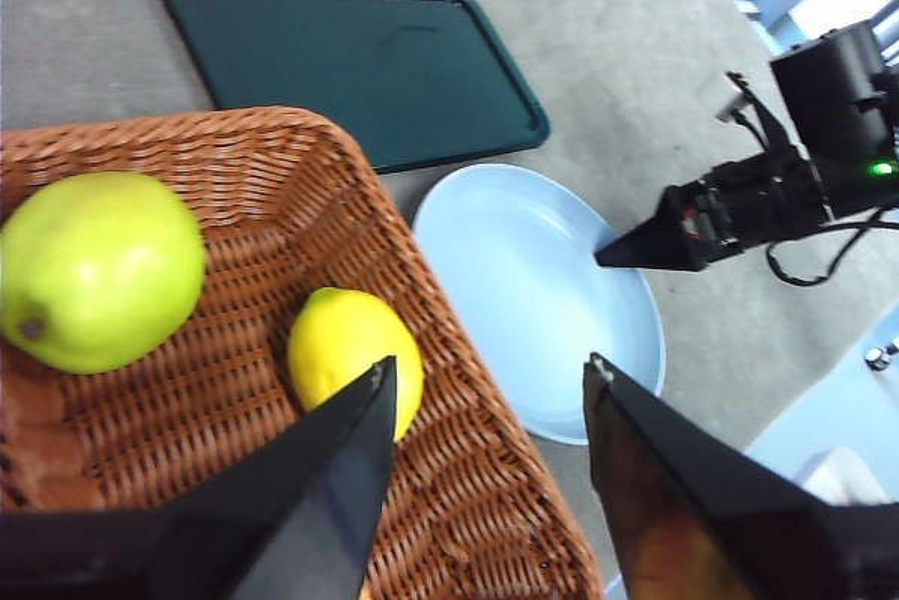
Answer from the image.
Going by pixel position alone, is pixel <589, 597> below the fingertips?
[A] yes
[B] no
A
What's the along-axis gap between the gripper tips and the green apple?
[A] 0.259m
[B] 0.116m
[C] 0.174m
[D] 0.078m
B
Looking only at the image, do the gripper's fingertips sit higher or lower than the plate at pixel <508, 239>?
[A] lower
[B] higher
A
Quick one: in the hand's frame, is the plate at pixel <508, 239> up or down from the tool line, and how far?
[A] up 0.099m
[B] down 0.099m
B
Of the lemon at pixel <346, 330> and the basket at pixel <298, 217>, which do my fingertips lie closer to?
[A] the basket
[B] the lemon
B
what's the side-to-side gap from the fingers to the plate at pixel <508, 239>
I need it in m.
right 0.012m
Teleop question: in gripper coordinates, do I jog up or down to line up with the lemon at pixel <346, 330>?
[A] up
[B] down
B
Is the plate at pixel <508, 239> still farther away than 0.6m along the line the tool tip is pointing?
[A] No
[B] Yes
A
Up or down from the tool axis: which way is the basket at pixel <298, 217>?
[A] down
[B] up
A
